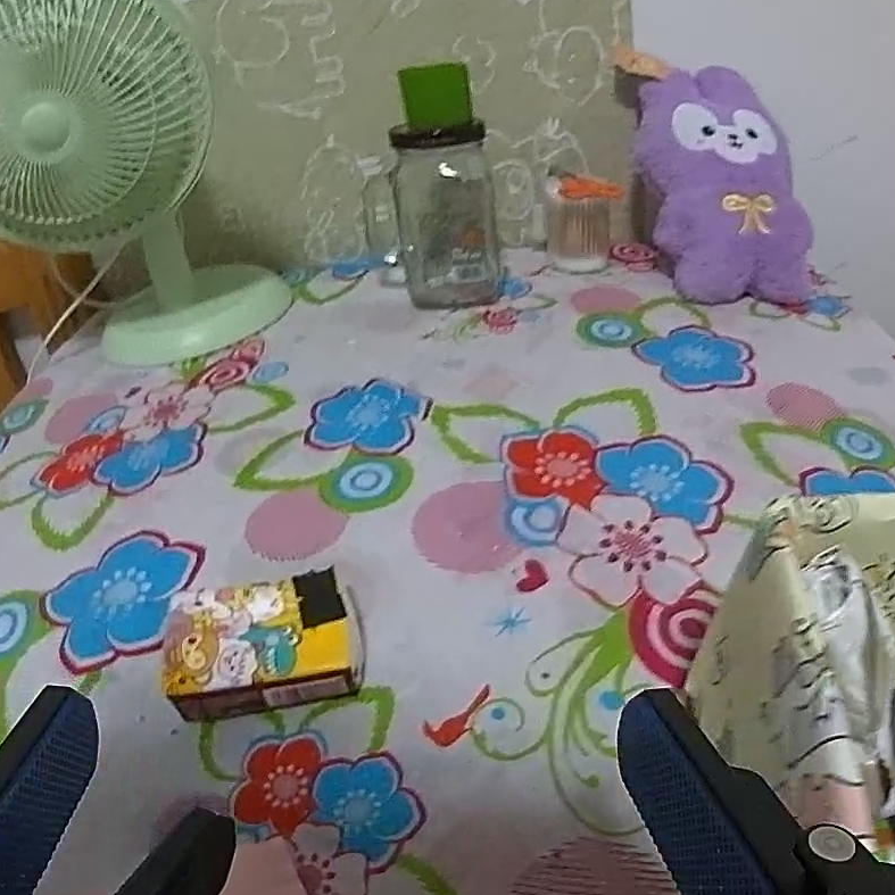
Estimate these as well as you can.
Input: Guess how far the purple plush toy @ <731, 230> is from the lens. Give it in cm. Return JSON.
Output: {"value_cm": 44.2}
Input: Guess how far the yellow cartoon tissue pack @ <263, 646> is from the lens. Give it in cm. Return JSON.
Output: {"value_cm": 25.8}
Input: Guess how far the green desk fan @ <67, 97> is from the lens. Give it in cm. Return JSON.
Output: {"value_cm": 36.6}
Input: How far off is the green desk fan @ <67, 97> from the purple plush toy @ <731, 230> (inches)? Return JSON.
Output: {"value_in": 18.7}
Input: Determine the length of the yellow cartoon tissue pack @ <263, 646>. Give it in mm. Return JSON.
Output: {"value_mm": 77}
